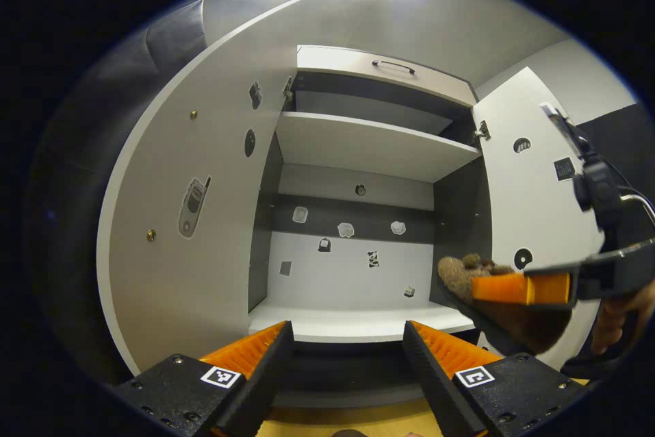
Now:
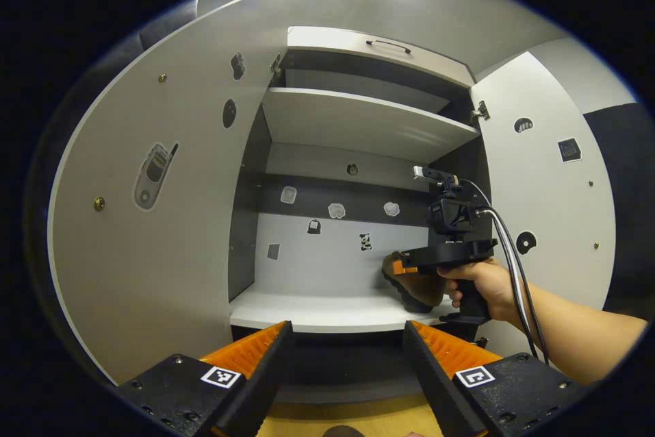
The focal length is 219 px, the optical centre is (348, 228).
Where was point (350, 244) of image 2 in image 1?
[359, 262]
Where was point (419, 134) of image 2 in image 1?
[423, 155]
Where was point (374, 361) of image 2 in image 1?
[380, 371]
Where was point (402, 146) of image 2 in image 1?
[408, 167]
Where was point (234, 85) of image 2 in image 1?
[253, 114]
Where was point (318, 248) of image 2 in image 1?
[328, 265]
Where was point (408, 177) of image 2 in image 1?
[414, 197]
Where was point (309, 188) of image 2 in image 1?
[319, 208]
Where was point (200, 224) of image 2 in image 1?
[227, 246]
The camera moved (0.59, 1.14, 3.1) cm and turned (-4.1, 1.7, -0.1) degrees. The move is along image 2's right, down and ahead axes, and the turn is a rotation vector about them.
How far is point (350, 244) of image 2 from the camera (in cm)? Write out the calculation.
Same point in image 1: (359, 262)
Lens distortion: small
Without the rotation = (359, 262) rotated by (4.1, -1.7, 0.1) degrees = (352, 246)
Disparity in x = 352 - 350 = 2 px, too small to triangulate
Depth by eye: about 56.9 cm
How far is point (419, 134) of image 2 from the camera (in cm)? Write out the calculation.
Same point in image 1: (423, 155)
Lens distortion: too large to triangulate
Depth by eye: about 45.1 cm
